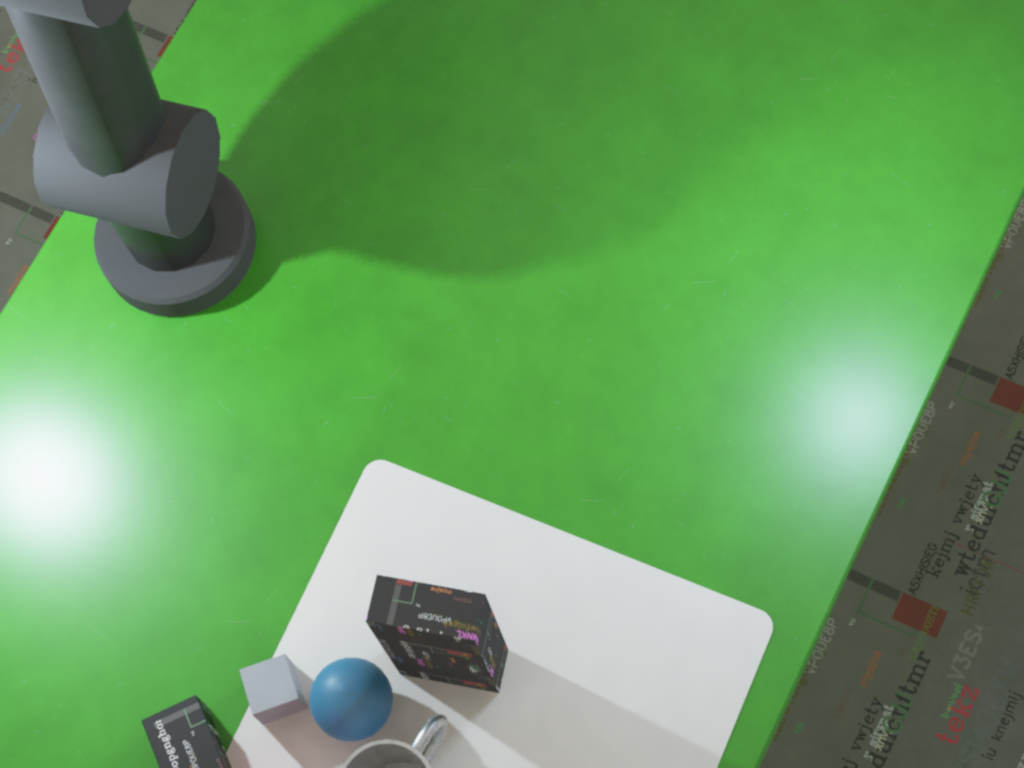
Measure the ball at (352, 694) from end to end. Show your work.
Physical size ~ 6.4 cm
Endpoints: (332, 736), (369, 662)
Size in pixels = sqrt((369 - 332)**2 + (736 - 662)**2) = 83 px
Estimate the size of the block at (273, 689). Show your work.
Physical size ~ 4.8 cm
Endpoints: (264, 661), (282, 717)
Size in pixels = sqrt((282 - 264)**2 + (717 - 661)**2) = 59 px
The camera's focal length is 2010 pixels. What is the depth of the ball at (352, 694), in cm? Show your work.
Depth = focal length * physical size / size in pixels = 2010 * 6.4 / 83 = 155.0 cm
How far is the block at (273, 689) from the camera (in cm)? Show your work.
Depth = focal length * physical size / size in pixels = 2010 * 4.8 / 59 = 163.5 cm
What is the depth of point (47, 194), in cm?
162.8
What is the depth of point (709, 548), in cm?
165.1
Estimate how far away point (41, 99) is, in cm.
287.2
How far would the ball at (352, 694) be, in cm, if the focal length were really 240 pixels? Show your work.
Depth = focal length * physical size / size in pixels = 240 * 6.4 / 83 = 18.5 cm
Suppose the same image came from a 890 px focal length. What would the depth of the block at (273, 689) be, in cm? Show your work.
Depth = focal length * physical size / size in pixels = 890 * 4.8 / 59 = 72.4 cm
